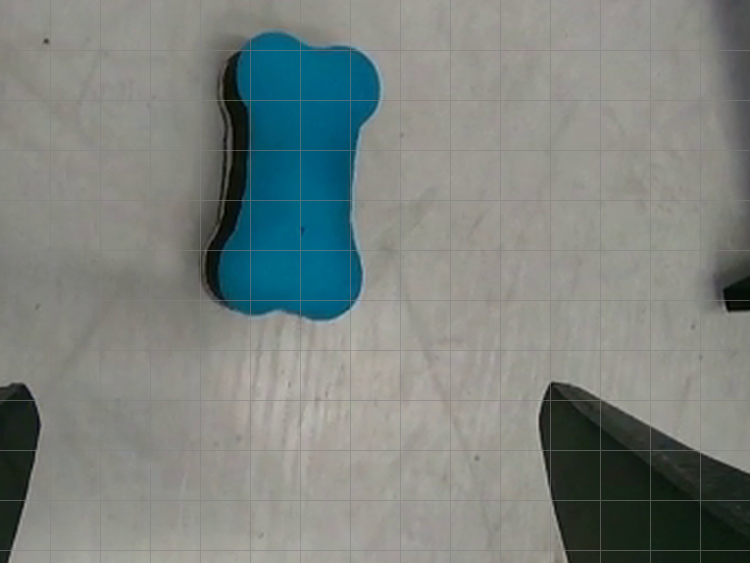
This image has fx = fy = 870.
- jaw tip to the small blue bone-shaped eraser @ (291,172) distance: 3 inches
